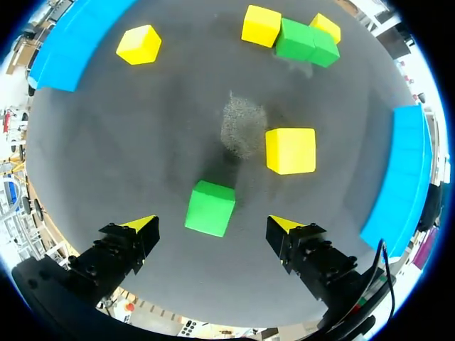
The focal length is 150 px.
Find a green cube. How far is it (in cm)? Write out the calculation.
Pixel: (210, 207)
Endpoints: (188, 202), (231, 214)
Size in pixels = sqrt((231 - 188)**2 + (214 - 202)**2) = 45 px
Actual size ~ 2.8 cm
Distance = focal length * actual size / size in pixels = 150 * 2.8 / 45 = 9.3 cm
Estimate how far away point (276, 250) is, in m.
0.084
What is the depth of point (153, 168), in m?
0.121
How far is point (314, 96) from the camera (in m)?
0.103
